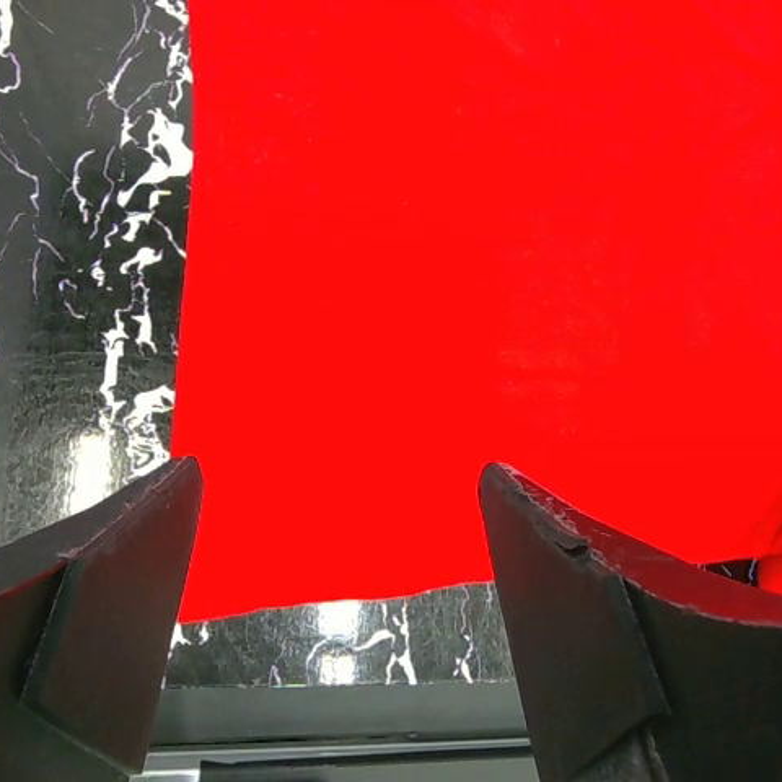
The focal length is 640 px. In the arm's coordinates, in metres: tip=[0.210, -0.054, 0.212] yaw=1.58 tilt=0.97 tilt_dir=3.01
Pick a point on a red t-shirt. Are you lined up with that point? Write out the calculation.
Red t-shirt: pixel (509, 245)
Spot straight below the gripper: (265, 464)
Offset right in the image ~ 0.143 m
Offset up in the image ~ 0.134 m
Image right, in the arm's axes = (cos(yaw), sin(yaw)) = (cos(1.58), sin(1.58)) = (-0.009, 1.000)
Image up, in the arm's axes = (-sin(yaw), cos(yaw)) = (-1.000, -0.009)
Move = offset right * image right + offset up * image up = 0.143 * (-0.009, 1.000) + 0.134 * (-1.000, -0.009) = (-0.135, 0.142) m
Target = tip + move = (0.210, -0.054) + (-0.135, 0.142) = (0.075, 0.088) m
Length of the move = sqrt((-0.135)**2 + 0.142**2) = 0.196 m
Lined up (within 0.02 m)? 0.196 >= 0.02, so no
